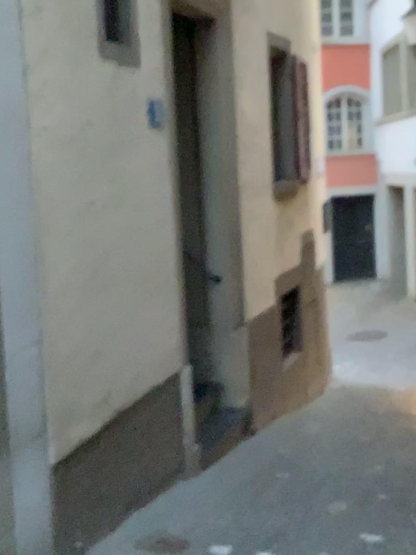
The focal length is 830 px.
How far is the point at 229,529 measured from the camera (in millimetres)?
4148

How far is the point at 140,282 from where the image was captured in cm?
451

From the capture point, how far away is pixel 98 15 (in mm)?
3955

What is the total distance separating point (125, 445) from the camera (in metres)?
4.33

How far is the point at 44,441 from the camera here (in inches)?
136

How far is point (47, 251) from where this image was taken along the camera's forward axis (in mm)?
3498

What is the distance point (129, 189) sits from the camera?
433 centimetres

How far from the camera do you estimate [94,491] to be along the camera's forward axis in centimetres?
397

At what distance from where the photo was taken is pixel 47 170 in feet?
11.4
